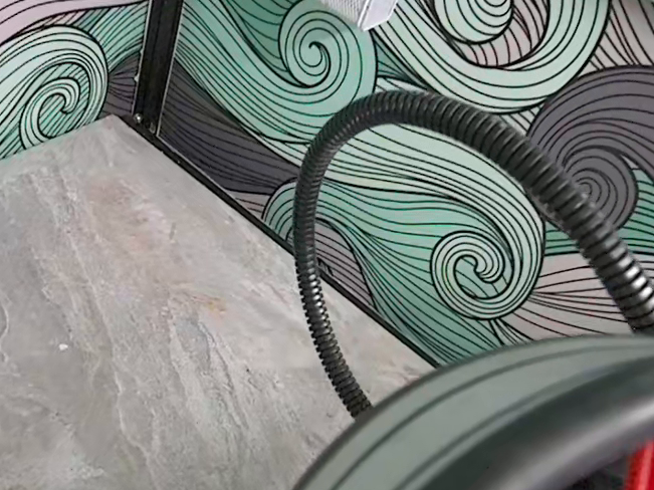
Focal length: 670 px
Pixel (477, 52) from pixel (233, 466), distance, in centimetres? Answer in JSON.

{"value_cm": 46.1}

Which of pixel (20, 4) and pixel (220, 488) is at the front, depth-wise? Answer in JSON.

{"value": "pixel (220, 488)"}

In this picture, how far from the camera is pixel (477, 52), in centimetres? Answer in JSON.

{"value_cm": 74.8}

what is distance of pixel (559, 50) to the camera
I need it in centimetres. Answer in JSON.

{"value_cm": 70.9}

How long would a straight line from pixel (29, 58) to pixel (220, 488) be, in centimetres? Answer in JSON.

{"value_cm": 51.9}

